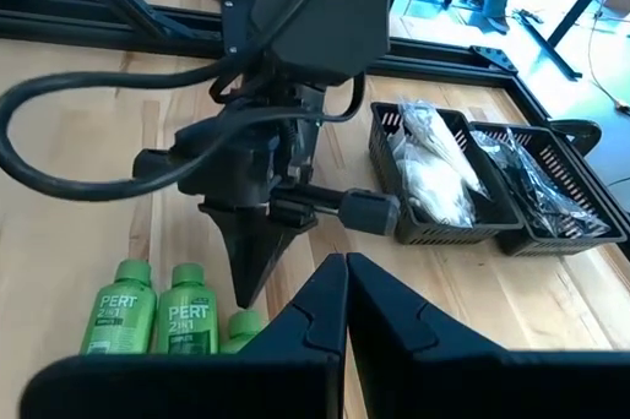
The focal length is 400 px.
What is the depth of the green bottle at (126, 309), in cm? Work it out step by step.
True span ≈ 3.7 cm
Edge pixels: (94, 303), (153, 314)
Span in pixels = √((153 − 94)² + (314 − 303)²) = 60 px
Distance = focal length × true span ÷ span in pixels = 400 × 3.7 ÷ 60 = 24.7 cm
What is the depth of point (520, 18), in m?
3.17
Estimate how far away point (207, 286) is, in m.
0.30
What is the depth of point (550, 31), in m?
3.08
